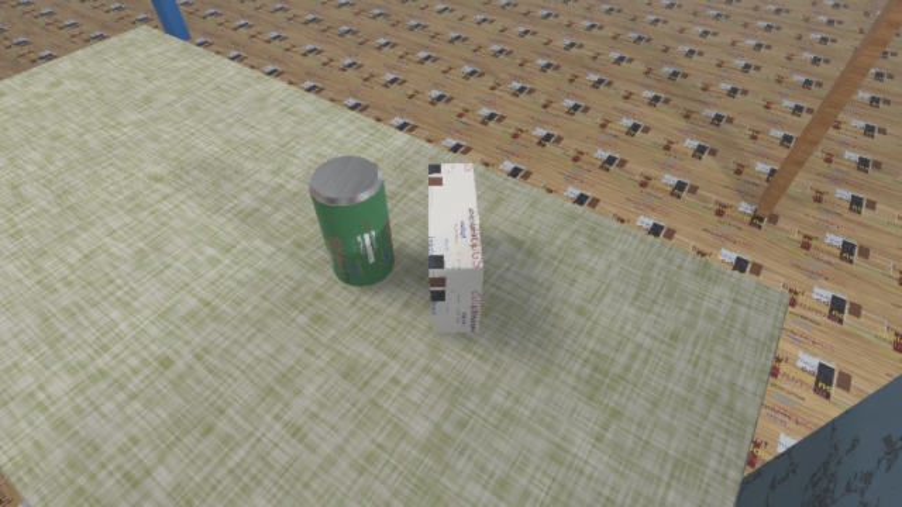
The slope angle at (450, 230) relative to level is 0°.
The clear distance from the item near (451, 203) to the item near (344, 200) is 39 mm.
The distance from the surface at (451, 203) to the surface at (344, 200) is 95 mm.
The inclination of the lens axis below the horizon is 49°.
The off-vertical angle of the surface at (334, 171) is 90°.
